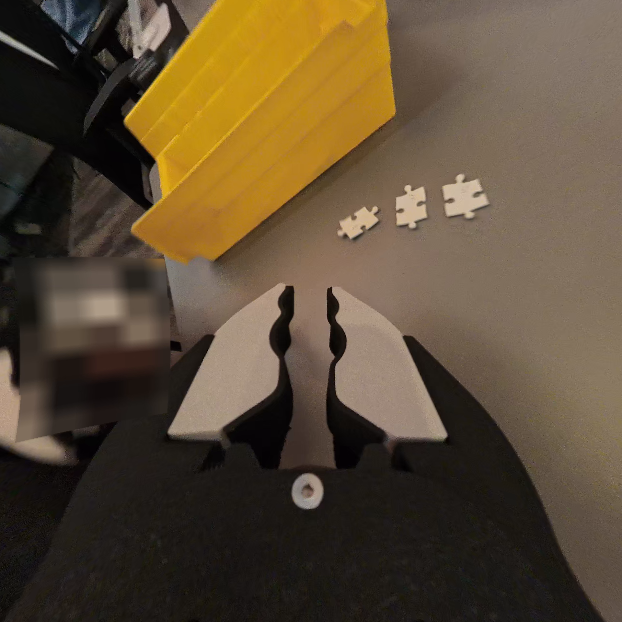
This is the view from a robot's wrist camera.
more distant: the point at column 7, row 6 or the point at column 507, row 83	point at column 7, row 6
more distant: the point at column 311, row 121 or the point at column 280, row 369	point at column 311, row 121
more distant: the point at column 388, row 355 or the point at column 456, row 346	point at column 456, row 346
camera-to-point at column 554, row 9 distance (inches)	8
